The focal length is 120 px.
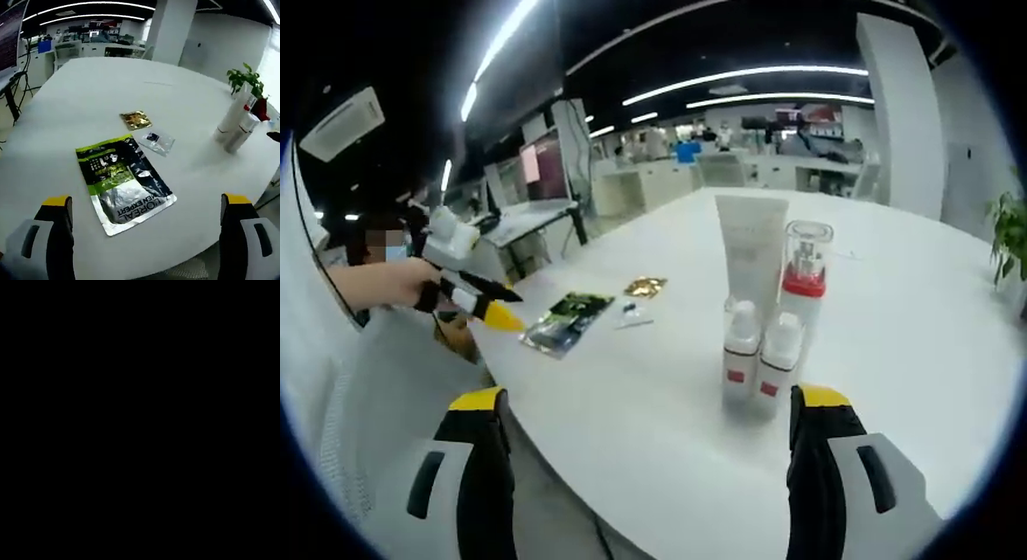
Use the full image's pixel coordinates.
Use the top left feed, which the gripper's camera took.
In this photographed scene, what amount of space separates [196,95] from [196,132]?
0.317 metres

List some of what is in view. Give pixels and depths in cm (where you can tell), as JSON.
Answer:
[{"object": "gold sachet", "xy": [135, 120], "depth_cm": 30.1}, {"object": "potted plant", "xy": [245, 78]}, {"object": "black-and-green foil pouch", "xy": [124, 183], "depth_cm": 18.3}, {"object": "small clear sachet", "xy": [155, 140]}]

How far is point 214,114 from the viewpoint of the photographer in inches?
16.70

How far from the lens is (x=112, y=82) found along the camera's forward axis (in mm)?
446

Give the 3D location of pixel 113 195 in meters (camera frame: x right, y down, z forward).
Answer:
(-0.040, 0.082, 0.167)

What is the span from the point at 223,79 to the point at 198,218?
3.028 m

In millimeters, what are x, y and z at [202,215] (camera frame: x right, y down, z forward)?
(103, 129, 162)

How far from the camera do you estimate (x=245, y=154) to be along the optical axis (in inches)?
11.68

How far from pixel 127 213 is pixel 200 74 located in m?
1.421

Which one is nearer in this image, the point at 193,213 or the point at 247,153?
the point at 193,213

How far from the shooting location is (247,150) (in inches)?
12.34

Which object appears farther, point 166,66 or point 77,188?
point 166,66

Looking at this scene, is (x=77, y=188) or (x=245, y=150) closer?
(x=77, y=188)

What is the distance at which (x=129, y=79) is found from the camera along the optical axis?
50.1 cm

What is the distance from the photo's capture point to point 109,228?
5.21 inches

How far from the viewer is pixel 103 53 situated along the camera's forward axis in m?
1.758

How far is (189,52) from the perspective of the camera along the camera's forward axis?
272.3 cm

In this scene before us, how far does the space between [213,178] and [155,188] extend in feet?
0.436
